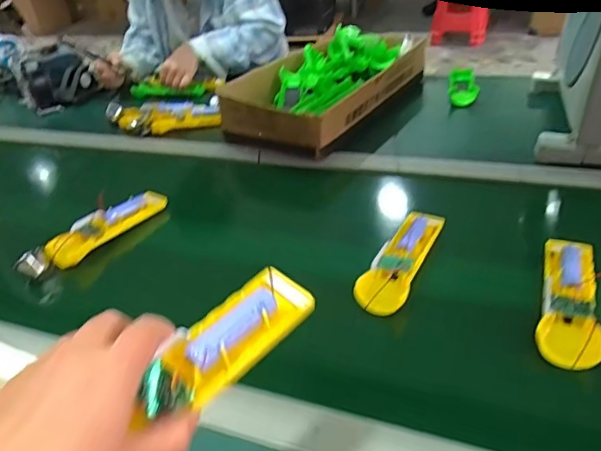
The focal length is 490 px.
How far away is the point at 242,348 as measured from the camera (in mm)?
308

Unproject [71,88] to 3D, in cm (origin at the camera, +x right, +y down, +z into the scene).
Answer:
(-50.8, -30.3, 106.7)

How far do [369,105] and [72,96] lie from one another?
672 millimetres

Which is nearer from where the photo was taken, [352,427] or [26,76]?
[352,427]

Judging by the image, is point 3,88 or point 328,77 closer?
point 328,77

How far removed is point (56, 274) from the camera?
0.610 meters

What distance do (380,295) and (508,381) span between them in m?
0.574

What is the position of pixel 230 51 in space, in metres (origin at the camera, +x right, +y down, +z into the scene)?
(-0.154, -0.379, 1.054)

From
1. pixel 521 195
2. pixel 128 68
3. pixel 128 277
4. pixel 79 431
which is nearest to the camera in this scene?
pixel 79 431

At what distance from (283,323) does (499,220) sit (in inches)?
29.30

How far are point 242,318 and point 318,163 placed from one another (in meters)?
0.479

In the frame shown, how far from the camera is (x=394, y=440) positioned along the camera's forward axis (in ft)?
1.279

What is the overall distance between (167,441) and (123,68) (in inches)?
37.59

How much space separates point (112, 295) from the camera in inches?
57.27

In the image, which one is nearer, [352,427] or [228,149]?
[352,427]

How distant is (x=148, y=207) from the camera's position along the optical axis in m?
0.680

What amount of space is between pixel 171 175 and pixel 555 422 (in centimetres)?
112.5

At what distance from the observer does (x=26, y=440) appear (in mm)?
200

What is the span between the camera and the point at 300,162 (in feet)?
2.559

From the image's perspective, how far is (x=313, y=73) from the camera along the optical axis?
844mm

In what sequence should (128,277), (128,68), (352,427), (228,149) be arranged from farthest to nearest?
(128,277) → (128,68) → (228,149) → (352,427)

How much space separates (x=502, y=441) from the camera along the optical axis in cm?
89.8

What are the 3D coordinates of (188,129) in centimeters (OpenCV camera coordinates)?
(-21.1, -18.1, 90.9)
